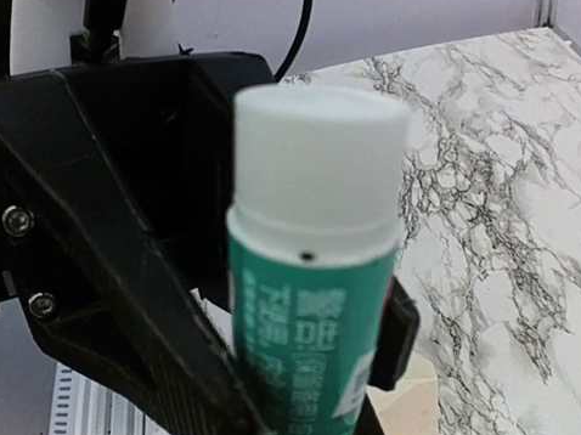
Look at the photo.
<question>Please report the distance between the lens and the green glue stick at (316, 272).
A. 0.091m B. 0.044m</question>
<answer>B</answer>
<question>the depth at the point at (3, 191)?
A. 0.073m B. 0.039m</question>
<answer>A</answer>
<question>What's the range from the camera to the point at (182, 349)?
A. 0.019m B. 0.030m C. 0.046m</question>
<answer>C</answer>
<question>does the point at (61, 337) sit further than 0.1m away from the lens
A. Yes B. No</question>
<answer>B</answer>
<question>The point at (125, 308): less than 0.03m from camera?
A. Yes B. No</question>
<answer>B</answer>
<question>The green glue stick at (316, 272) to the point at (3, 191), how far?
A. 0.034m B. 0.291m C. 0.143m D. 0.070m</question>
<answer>D</answer>
